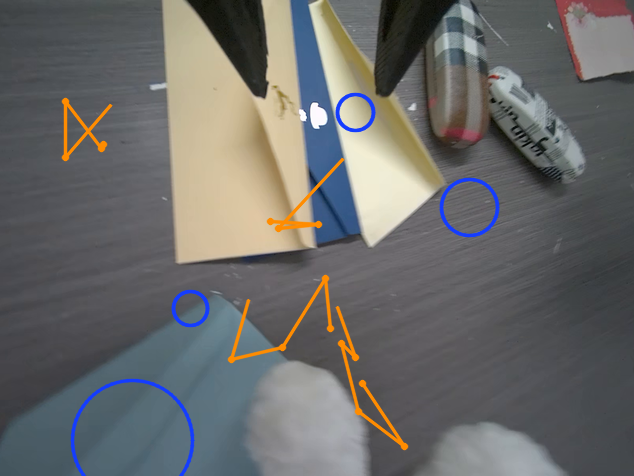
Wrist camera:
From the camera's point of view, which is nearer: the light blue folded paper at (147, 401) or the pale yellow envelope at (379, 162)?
the light blue folded paper

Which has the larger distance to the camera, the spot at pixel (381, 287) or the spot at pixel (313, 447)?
the spot at pixel (381, 287)

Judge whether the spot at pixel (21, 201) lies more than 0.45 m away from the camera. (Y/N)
N

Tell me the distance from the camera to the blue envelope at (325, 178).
0.245 m

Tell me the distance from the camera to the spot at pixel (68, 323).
0.189 m

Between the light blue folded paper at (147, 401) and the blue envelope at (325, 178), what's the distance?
0.215 m

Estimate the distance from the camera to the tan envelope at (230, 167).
0.226 m

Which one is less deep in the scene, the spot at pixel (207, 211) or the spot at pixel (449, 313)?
the spot at pixel (207, 211)

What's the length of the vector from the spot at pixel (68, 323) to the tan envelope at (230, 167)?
0.157 m

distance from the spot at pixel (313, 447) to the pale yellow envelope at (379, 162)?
0.224 m

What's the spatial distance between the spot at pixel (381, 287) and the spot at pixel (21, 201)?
0.288 m

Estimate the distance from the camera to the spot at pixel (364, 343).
0.249 m

